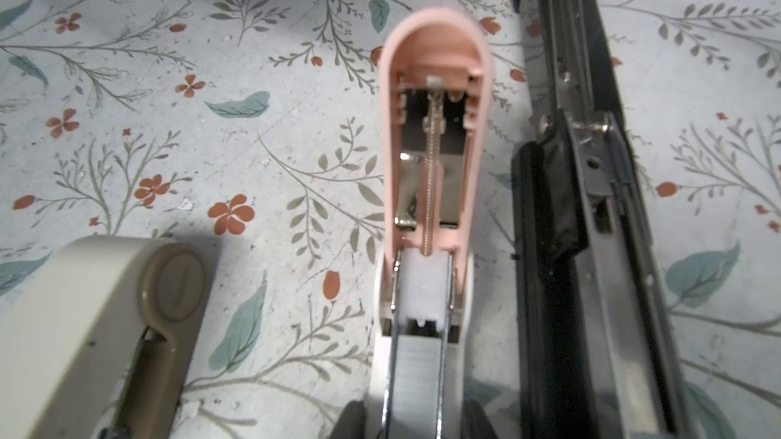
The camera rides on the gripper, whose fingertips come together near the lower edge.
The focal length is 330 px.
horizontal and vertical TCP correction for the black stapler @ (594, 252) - 0.049 metres to the right, 0.044 metres up.
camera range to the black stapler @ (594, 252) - 0.086 metres.
